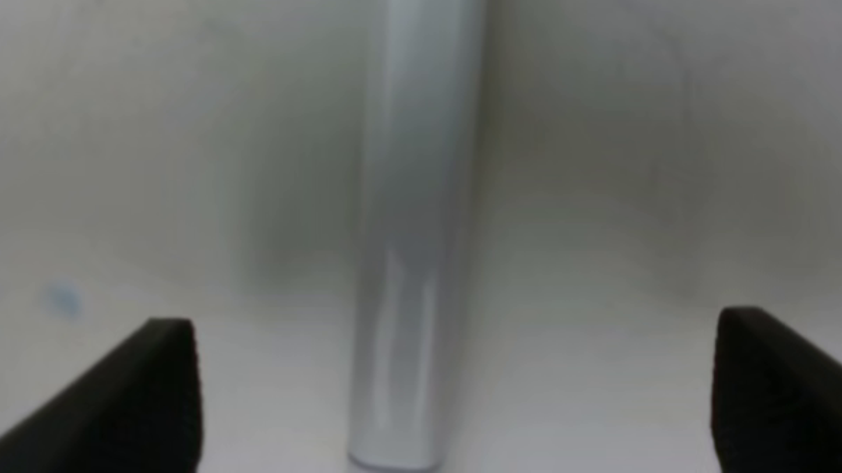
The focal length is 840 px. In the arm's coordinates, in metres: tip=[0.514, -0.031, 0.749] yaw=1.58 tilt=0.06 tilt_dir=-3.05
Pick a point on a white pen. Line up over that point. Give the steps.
White pen: pixel (420, 152)
Where the gripper would land: (455, 284)
Offset right in the picture ≈ -0.005 m
Offset up in the picture ≈ 0.023 m
Picture right, in the arm's axes = (cos(yaw), sin(yaw)) = (cos(1.58), sin(1.58)) = (-0.009, 1.000)
Picture up, in the arm's axes = (-sin(yaw), cos(yaw)) = (-1.000, -0.009)
Move = offset right * picture right + offset up * picture up = -0.005 * (-0.009, 1.000) + 0.023 * (-1.000, -0.009) = (-0.023, -0.005) m
Target = tip + move = (0.514, -0.031) + (-0.023, -0.005) = (0.491, -0.036) m
Length of the move = sqrt((-0.023)^2 + (-0.005)^2) = 0.024 m
Already lined up (within 0.02 m)? 0.024 >= 0.02, so no
